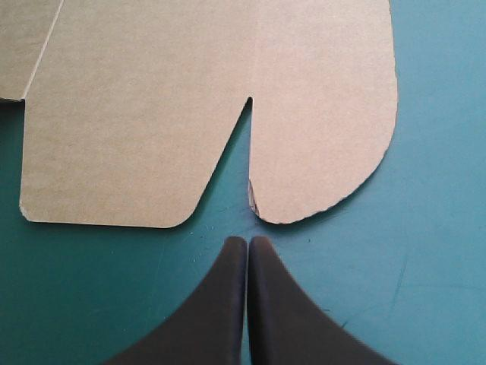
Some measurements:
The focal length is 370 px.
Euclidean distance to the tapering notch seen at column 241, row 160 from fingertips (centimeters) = 12.9
